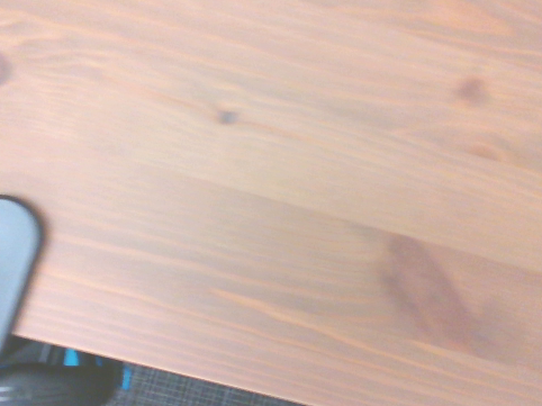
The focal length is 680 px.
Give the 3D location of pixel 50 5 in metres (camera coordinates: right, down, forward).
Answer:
(-0.099, -0.089, 0.305)

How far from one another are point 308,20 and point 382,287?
129 millimetres

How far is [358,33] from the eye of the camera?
0.322 metres

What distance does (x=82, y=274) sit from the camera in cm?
30.5

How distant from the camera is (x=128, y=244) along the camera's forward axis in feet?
1.010

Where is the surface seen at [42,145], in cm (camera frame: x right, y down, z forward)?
(-10.2, -2.6, 30.4)

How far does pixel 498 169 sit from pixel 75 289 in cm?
20.4

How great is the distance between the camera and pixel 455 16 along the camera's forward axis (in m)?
0.326

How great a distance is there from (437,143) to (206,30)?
12.1 centimetres

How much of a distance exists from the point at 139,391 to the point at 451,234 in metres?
0.795

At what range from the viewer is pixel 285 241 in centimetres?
31.5

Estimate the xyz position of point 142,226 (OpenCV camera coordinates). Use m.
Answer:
(-0.059, 0.011, 0.309)

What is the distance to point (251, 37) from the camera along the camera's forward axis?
316 millimetres

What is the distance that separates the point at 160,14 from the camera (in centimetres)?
31.2

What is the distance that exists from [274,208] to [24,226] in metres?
0.111

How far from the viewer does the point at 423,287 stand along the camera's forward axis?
0.322 metres

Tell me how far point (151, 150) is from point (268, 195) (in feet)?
0.189

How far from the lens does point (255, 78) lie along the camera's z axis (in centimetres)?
31.6
